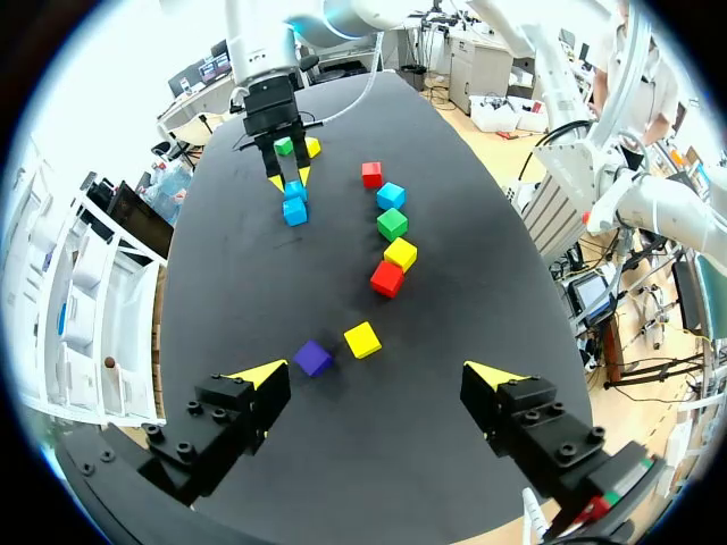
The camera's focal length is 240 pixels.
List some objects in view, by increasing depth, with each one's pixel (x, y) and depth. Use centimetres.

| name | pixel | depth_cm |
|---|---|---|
| purple cube | [311, 357] | 25.4 |
| yellow cube | [362, 341] | 25.7 |
| red cube | [387, 279] | 28.2 |
| yellow cube | [401, 253] | 29.2 |
| green cube | [392, 224] | 31.2 |
| blue cube | [391, 195] | 33.0 |
| blue cube | [294, 211] | 34.2 |
| red cube | [372, 175] | 35.5 |
| blue cube | [294, 189] | 35.7 |
| yellow cube | [314, 148] | 42.0 |
| green cube | [283, 147] | 43.0 |
| white storage bin | [487, 118] | 143.7 |
| white storage bin | [532, 122] | 144.5 |

